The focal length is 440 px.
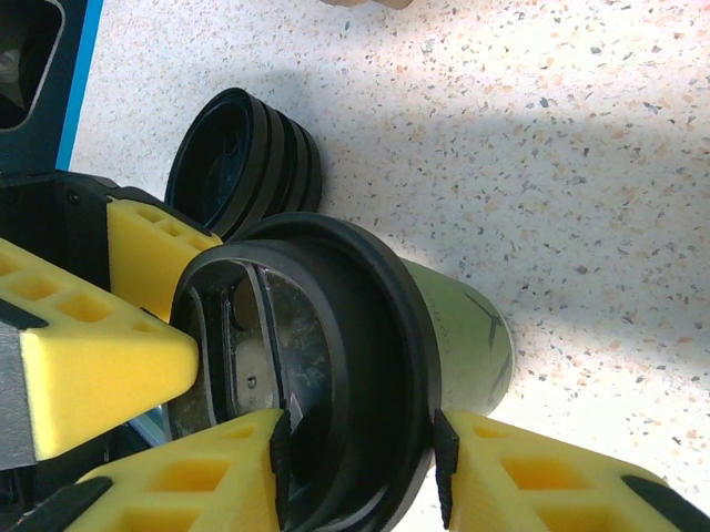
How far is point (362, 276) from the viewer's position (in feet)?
0.34

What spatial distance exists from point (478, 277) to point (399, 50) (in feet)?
0.44

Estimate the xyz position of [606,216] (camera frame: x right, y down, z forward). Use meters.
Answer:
(0.098, -0.021, 0.169)

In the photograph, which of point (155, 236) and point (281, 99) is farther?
point (281, 99)

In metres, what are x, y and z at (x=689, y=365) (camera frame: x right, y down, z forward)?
(0.116, 0.033, 0.149)

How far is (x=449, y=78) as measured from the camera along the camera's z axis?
0.708ft

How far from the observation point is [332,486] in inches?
3.43

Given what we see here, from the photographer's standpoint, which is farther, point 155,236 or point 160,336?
point 155,236

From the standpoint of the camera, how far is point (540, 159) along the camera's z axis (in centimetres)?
18.6

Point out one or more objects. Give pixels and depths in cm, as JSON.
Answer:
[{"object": "black lid", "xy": [332, 367], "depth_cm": 8.8}]

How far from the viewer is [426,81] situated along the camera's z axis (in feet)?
0.73

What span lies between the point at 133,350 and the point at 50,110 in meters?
0.60

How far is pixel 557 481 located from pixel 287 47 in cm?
29.9

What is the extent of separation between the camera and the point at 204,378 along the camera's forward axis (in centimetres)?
11.7

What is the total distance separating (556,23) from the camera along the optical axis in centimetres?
18.7

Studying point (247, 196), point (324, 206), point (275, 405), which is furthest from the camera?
point (324, 206)

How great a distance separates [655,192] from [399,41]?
0.494 ft

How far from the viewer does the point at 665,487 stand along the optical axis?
60mm
